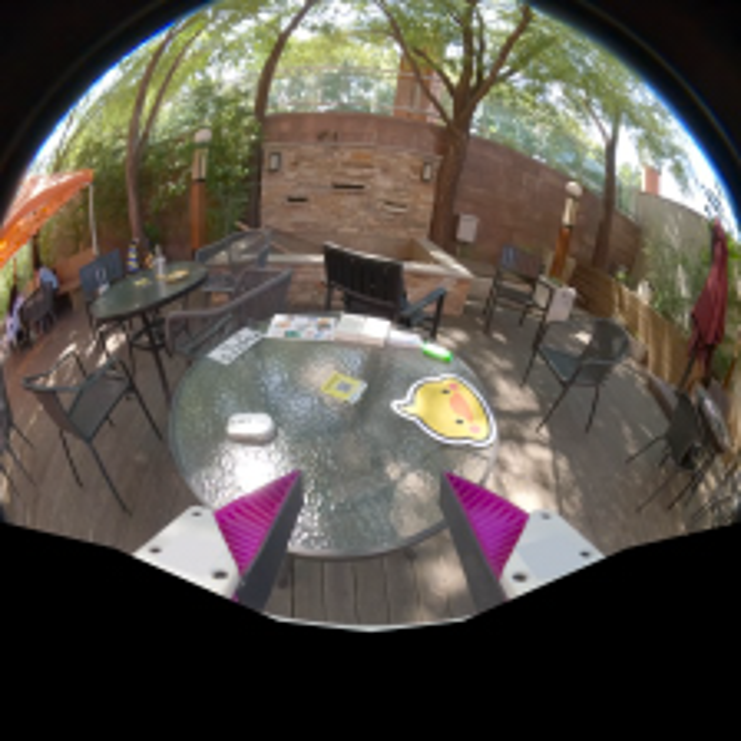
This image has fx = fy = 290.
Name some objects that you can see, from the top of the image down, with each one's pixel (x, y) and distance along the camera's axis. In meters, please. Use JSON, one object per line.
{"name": "wooden lamp post", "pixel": [573, 196], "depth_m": 2.753}
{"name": "black metal chair", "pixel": [517, 269], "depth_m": 2.615}
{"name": "black metal chair", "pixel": [368, 286], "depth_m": 1.368}
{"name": "black metal chair", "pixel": [259, 292], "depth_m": 1.018}
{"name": "round glass table", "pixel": [137, 296], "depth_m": 1.052}
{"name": "open book", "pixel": [365, 329], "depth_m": 0.879}
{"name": "white printed paper", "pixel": [236, 345], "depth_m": 0.769}
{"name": "black metal chair", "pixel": [607, 348], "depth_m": 1.495}
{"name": "green marker", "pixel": [441, 352], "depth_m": 0.847}
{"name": "yellow duck mat", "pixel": [448, 408], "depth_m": 0.665}
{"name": "round glass table", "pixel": [372, 474], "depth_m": 0.498}

